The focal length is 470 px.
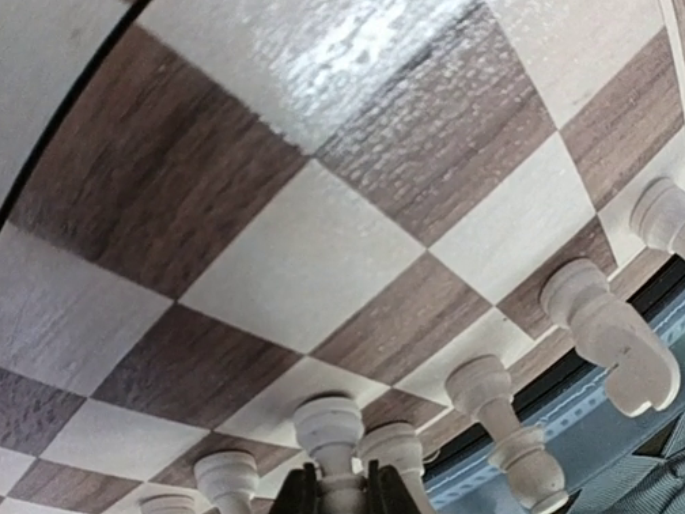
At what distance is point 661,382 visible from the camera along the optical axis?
0.252 ft

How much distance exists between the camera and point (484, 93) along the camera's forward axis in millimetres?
61

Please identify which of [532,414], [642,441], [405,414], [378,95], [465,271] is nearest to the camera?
[378,95]

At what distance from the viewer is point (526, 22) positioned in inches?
2.19

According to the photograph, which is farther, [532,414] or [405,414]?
[532,414]

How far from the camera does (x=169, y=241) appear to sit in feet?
0.20

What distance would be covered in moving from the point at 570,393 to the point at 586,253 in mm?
160

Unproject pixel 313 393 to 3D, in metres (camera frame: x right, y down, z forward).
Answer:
(-0.006, 0.029, 0.097)

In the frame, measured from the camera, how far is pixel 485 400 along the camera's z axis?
0.11m

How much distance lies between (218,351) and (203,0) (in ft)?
0.19

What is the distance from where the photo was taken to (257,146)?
0.06 m

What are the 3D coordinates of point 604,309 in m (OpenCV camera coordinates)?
(0.056, 0.012, 0.090)

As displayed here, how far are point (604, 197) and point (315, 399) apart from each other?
0.248ft

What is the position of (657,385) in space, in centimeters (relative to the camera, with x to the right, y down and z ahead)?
(6.4, 2.6, 7.7)

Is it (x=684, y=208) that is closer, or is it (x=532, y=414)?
(x=684, y=208)

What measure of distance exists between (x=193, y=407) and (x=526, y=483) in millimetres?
74

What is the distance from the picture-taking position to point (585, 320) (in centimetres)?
9.2

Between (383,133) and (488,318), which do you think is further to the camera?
(488,318)

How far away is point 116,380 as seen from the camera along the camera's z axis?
75mm

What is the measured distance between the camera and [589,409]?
0.27 meters

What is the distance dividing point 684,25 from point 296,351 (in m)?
0.10

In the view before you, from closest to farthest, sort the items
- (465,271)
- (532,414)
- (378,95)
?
(378,95)
(465,271)
(532,414)

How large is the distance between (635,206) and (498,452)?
0.216 ft
